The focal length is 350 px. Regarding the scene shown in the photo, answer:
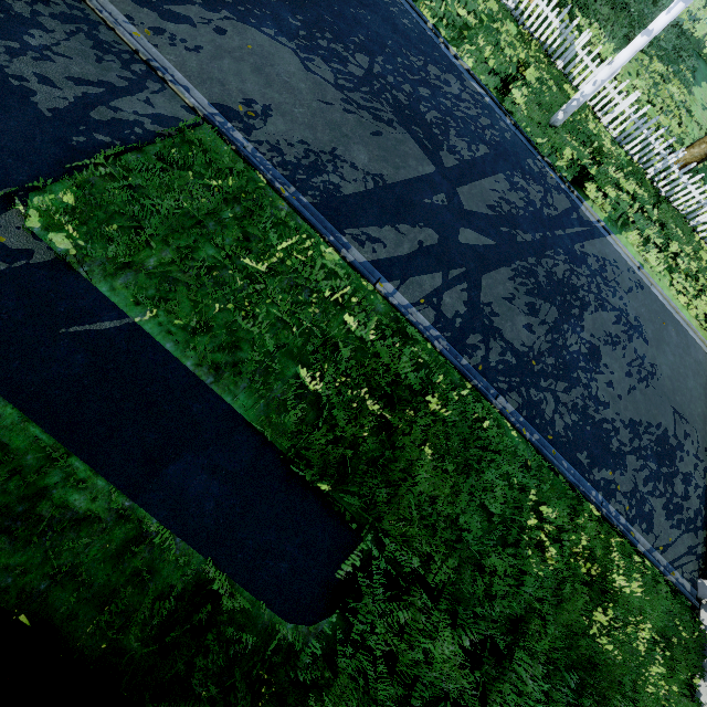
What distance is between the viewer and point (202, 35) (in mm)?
5531

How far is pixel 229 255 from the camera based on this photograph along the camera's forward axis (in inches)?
179

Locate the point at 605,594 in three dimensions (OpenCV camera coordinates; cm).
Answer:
(402, 385, 564)

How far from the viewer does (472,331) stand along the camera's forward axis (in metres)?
6.16

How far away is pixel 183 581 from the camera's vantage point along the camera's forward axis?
11.0ft

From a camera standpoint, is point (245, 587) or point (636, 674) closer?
point (245, 587)

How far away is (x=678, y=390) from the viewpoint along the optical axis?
8.60 meters

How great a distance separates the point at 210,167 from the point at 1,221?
2.33 metres

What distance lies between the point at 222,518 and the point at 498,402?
4529mm

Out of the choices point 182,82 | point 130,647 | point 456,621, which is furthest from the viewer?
point 182,82

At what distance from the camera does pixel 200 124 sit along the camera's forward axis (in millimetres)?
5039

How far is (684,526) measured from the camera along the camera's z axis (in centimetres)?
710

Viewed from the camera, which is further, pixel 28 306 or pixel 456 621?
pixel 456 621

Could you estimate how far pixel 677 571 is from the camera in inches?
262

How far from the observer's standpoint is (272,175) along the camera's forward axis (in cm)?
534

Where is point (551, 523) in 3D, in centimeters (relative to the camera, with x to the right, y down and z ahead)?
(313, 267, 557)

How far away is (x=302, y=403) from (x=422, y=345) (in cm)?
214

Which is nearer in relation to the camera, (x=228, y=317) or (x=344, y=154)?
(x=228, y=317)

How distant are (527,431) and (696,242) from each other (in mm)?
11136

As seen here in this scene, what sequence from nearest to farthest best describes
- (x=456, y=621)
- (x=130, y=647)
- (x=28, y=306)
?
(x=130, y=647), (x=28, y=306), (x=456, y=621)

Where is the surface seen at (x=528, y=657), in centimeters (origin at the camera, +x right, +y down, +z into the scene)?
(226, 392, 455)

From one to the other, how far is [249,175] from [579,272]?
24.6 ft

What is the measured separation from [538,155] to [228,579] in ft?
36.4
